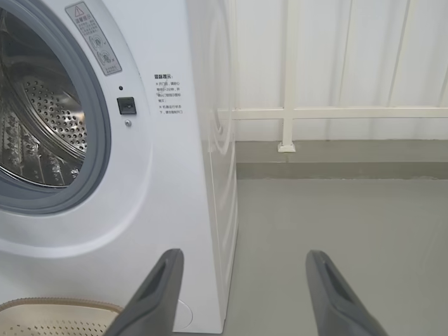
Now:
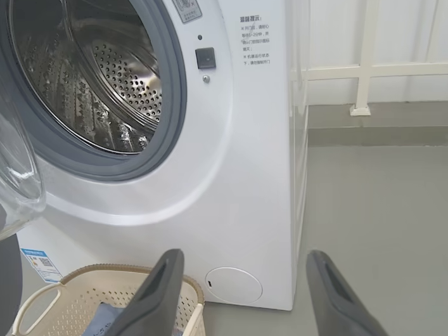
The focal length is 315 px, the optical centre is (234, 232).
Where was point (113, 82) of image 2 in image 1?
[44, 116]
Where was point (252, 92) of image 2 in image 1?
[169, 136]
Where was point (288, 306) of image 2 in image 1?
[218, 330]
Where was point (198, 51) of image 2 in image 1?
[120, 99]
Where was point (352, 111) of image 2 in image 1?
[279, 147]
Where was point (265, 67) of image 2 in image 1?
[178, 116]
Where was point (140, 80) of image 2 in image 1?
[72, 116]
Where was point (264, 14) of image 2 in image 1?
[175, 74]
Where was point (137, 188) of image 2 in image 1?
[66, 220]
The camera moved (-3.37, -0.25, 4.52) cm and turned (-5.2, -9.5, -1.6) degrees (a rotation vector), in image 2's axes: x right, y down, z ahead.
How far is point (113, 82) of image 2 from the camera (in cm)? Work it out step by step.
Match in image 1: (44, 116)
Lens distortion: small
With the camera's turn undone = (44, 116) rotated by (5.2, 9.5, 1.6) degrees = (107, 89)
Shift in y = 89 - 82 = 7 px, too small to triangulate
Depth by eye ≈ 76.8 cm
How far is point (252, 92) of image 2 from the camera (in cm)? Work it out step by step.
Match in image 1: (169, 136)
Lens distortion: small
With the camera's turn undone = (169, 136) rotated by (5.2, 9.5, 1.6) degrees = (224, 105)
Shift in x = 224 - 252 = -28 px
Pixels from centre = 224 - 234 = -10 px
Depth = (focal length · move right - pixels from centre · move ahead) / shift = (315 · (-3.37) - (-10) · 4.52) / (-28) = (-1061.55 - (-45.2)) / (-28) = -1016.35 / (-28) = 36.3 cm
